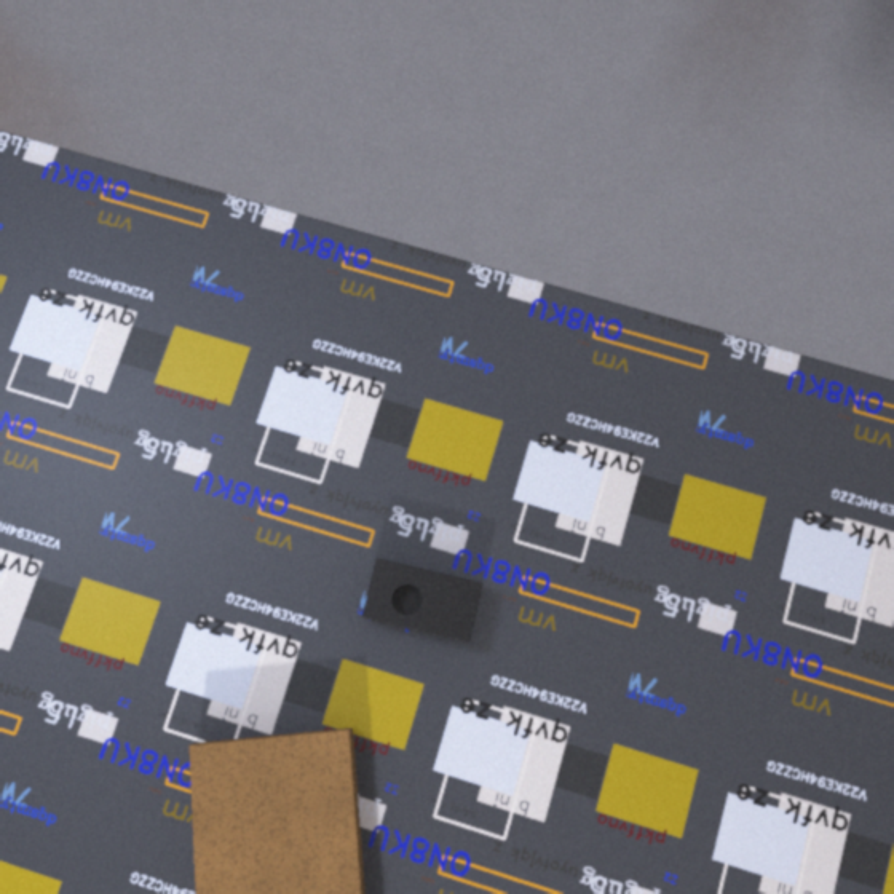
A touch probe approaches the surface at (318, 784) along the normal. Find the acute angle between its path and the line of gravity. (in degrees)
0
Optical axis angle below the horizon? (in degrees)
78
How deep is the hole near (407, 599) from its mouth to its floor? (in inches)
0.5
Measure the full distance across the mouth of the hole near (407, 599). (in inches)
1.0
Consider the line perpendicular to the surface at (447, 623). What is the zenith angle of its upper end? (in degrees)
0
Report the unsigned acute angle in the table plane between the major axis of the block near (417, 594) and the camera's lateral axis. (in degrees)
13
